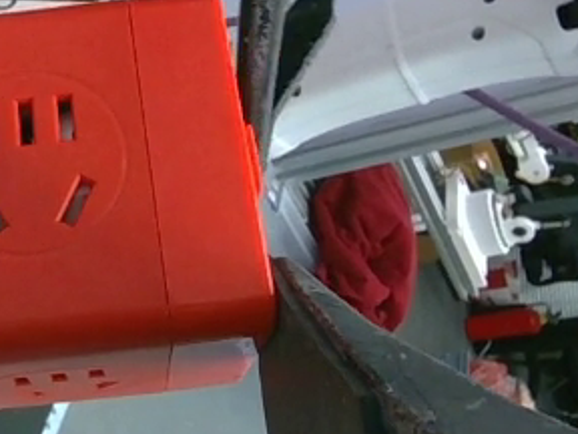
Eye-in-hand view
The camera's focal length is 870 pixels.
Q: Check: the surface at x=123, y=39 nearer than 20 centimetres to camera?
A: yes
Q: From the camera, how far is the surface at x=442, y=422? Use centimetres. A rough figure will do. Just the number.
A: 9
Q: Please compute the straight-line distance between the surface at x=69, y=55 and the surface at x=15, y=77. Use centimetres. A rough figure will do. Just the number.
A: 1
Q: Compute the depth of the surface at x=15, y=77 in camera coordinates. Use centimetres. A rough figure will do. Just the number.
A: 13
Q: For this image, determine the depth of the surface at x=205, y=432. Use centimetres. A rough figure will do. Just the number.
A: 72
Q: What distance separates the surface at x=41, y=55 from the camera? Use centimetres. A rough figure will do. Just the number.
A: 13
